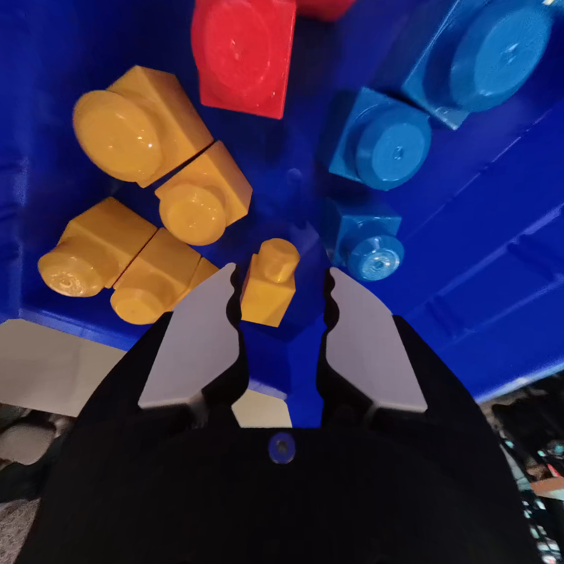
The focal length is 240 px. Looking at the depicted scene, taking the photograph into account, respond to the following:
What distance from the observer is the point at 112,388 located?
2.57 inches

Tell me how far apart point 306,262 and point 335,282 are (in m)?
0.071

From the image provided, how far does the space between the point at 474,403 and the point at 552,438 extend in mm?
1773

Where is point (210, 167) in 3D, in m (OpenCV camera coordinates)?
(-0.031, -0.049, 0.102)

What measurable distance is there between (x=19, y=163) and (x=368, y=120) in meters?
0.130

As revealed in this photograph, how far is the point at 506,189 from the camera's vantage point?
5.01 inches

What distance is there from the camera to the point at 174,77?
0.356 feet

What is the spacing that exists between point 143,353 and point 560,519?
1957 millimetres

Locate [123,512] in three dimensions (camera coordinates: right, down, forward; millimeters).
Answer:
(-28, 40, 42)

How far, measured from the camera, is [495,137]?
0.432ft

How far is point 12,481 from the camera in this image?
1.326 meters

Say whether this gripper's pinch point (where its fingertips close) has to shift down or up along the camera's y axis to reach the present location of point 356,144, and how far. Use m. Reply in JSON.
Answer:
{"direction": "up", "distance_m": 0.043}

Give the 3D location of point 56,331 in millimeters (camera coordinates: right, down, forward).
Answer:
(-211, 46, 221)

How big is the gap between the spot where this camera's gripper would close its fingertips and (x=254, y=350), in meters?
0.097

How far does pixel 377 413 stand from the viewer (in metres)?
0.063

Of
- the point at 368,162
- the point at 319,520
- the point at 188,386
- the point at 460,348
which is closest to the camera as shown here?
the point at 319,520

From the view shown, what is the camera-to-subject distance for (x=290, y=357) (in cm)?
22.7

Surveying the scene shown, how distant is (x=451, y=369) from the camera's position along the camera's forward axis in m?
0.119

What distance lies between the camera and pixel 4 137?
7.9 cm

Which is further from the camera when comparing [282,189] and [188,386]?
[282,189]

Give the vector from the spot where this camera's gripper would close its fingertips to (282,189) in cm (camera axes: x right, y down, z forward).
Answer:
(0.0, -4.9, 0.1)

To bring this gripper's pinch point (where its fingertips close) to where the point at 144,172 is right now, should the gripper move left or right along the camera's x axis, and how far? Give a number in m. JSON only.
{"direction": "left", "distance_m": 0.051}

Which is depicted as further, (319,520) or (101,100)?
(101,100)

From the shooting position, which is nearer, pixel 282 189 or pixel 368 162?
pixel 368 162

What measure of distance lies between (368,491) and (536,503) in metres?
2.578

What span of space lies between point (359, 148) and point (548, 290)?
0.330 ft

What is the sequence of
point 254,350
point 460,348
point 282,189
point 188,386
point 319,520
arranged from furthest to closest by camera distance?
point 254,350, point 282,189, point 460,348, point 188,386, point 319,520
